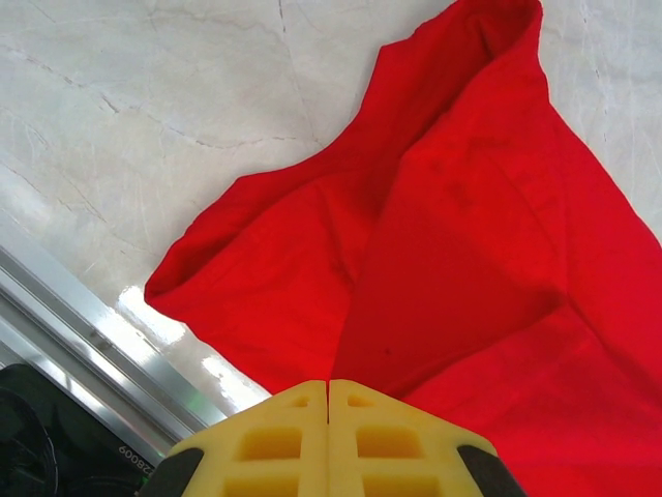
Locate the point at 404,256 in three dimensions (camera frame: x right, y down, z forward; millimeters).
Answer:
(45, 4, 228)

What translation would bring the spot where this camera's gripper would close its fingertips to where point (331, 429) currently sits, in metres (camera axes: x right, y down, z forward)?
(0.000, -0.005, -0.024)

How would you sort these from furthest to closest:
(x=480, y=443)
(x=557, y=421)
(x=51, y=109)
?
(x=557, y=421) → (x=51, y=109) → (x=480, y=443)

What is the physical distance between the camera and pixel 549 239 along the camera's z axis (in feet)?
0.778

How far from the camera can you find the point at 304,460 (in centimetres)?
6.0

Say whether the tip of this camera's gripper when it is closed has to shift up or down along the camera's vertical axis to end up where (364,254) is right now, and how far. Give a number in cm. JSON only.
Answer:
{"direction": "up", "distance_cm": 3.3}

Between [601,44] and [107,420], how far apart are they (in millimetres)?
367

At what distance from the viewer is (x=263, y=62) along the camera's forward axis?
0.728 feet

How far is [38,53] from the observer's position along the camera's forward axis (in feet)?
0.682

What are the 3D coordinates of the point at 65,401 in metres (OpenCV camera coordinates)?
(-0.142, 0.083, 0.220)

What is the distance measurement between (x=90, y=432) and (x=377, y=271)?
0.182 metres

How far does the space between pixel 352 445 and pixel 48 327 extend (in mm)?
239

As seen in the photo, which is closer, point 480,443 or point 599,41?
point 480,443

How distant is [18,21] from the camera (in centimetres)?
20.6

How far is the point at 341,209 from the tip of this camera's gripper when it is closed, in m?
0.137

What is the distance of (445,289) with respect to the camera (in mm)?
231

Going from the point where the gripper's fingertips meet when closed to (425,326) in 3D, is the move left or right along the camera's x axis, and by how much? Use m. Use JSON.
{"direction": "right", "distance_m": 0.056}

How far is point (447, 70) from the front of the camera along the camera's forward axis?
229 mm

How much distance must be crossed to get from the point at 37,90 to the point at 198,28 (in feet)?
0.293

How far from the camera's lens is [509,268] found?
0.234m

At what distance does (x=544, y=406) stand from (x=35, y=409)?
0.940 ft

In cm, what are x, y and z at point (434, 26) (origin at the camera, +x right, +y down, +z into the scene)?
(6.1, -12.4, 22.4)

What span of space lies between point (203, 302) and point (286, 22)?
15.9cm

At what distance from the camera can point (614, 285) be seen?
0.247 meters

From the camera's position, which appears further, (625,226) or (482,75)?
(625,226)

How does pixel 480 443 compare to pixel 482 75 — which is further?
pixel 482 75

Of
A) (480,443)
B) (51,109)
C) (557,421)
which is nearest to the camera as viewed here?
(480,443)
